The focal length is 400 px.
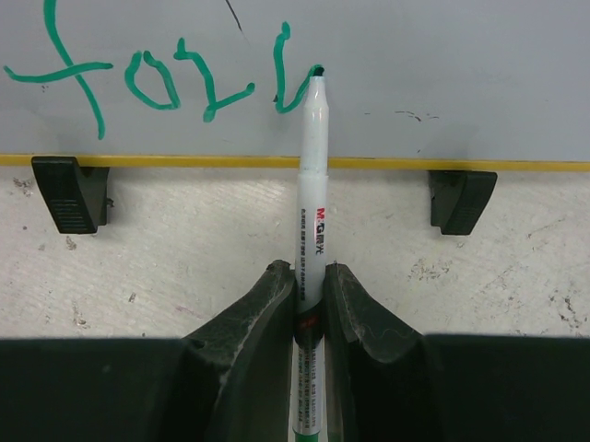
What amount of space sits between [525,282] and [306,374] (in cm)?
12.2

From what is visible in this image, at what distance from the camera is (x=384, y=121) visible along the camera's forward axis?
5.49 inches

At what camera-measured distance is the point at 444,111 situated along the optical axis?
137 millimetres

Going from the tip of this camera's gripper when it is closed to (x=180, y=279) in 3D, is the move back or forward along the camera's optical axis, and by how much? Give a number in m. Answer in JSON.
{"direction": "forward", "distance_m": 0.023}

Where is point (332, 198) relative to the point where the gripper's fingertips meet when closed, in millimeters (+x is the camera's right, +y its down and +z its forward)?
(11, -28, 29)

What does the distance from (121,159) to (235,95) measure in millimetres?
51

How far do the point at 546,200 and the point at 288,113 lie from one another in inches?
5.40

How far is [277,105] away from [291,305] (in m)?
0.064

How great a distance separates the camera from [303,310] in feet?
0.421

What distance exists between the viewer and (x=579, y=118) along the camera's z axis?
14.2 centimetres

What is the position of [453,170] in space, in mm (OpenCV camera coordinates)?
(65, -21, 161)

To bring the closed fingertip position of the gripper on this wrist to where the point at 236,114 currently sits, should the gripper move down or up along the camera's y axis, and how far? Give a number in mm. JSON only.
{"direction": "up", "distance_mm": 53}

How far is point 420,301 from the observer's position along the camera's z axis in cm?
18.0

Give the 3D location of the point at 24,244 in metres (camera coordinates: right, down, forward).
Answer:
(-0.110, 0.010, 0.168)

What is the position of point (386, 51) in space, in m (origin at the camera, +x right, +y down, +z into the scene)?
(0.027, -0.050, 0.116)

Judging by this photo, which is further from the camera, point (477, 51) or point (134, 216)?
point (134, 216)

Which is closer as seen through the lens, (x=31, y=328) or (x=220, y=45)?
(x=220, y=45)

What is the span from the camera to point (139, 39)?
0.109m

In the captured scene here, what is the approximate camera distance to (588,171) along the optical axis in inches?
7.43

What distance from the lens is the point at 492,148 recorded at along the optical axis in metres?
0.154

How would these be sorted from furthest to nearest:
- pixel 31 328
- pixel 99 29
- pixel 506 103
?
pixel 31 328 > pixel 506 103 > pixel 99 29

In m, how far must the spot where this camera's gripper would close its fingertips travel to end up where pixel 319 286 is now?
0.021

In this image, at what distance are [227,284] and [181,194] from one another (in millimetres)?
43

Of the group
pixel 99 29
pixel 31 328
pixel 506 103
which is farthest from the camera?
pixel 31 328

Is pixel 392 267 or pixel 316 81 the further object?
pixel 392 267

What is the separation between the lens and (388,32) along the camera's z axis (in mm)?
110

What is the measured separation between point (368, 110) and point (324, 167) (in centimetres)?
2.8
